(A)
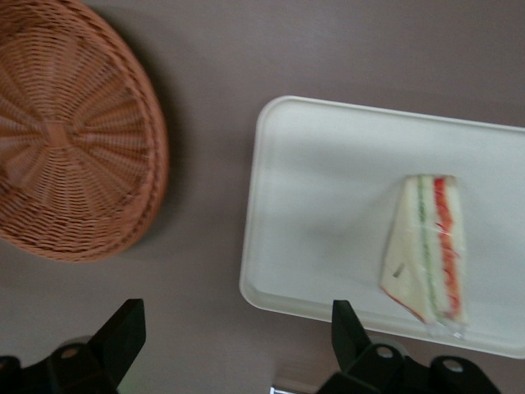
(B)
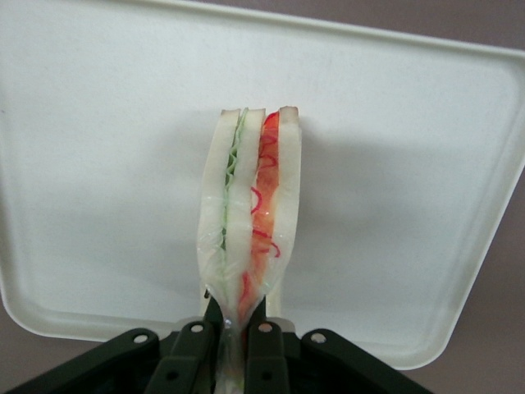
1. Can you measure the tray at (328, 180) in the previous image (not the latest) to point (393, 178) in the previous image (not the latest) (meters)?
around 0.069 metres
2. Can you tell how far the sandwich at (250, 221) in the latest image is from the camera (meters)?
around 0.160 metres
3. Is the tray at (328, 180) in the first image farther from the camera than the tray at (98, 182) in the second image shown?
yes
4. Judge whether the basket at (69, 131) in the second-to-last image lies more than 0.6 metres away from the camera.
no
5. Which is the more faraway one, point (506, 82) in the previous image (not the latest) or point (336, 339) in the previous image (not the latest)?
point (506, 82) in the previous image (not the latest)
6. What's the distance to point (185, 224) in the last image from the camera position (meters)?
around 0.249 metres
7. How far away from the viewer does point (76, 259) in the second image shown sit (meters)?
around 0.260 metres
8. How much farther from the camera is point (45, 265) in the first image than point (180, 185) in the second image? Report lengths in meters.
0.220 metres
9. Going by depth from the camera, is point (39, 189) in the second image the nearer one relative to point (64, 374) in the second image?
no
